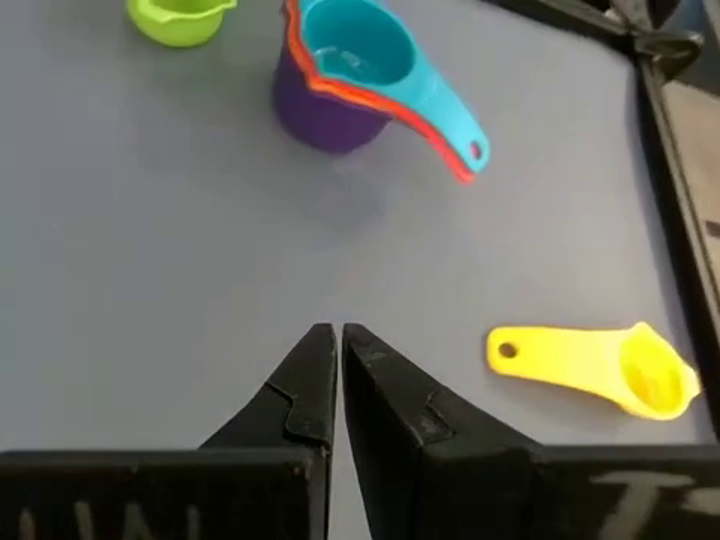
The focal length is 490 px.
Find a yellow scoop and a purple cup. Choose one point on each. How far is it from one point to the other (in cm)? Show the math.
Yellow scoop: at (620, 365), depth: about 29.5 cm
Purple cup: at (332, 125), depth: about 29.3 cm
Difference in the image plane: about 22.7 cm
Depth difference = 29.5 - 29.3 = 0.2 cm
Distance = sqrt(difference in the image plane^2 + depth difference^2) = sqrt(22.7^2 + 0.2^2) = 22.7 cm
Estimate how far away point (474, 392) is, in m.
0.279
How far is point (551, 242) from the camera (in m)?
0.344
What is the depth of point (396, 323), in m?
0.282
